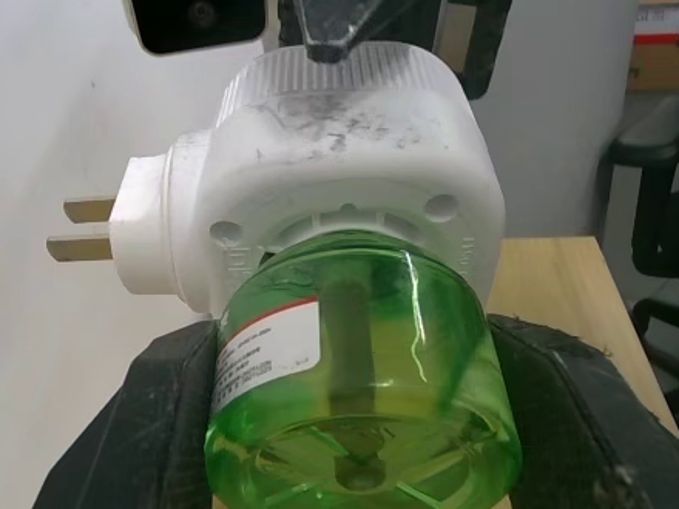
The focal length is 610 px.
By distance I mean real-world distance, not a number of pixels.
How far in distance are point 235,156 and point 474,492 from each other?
0.191 feet

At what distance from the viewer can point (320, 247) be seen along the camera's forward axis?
8.6cm

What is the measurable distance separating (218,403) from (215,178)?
3.5 cm

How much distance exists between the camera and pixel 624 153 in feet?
3.014

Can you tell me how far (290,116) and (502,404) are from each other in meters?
0.052

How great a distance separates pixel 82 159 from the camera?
0.957 feet

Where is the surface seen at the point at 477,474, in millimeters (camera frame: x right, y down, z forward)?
(17, 28, 76)

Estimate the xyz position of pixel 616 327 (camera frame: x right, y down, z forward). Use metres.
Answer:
(0.181, 0.048, 0.404)

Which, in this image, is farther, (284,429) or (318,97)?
(318,97)

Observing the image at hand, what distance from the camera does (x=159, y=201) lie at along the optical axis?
104 millimetres

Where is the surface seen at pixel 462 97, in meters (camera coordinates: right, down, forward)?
(0.021, -0.027, 0.109)

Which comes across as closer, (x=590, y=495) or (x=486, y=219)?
(x=590, y=495)

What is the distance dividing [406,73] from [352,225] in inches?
1.09

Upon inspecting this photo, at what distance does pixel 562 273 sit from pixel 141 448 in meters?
0.438

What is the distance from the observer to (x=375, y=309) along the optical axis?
76 mm

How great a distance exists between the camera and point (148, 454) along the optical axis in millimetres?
60

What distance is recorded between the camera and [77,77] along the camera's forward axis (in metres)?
0.293

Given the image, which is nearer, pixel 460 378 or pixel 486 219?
pixel 460 378

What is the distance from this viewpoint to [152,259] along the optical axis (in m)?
0.105

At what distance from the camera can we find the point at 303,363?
0.070m
